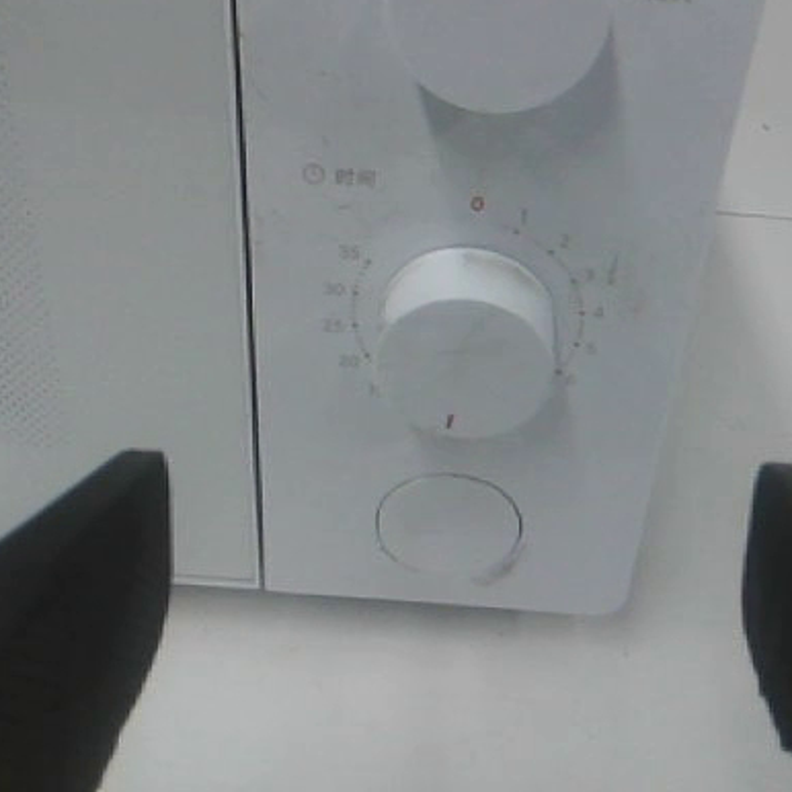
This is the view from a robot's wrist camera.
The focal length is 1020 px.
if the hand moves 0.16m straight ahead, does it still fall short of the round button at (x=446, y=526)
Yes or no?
No.
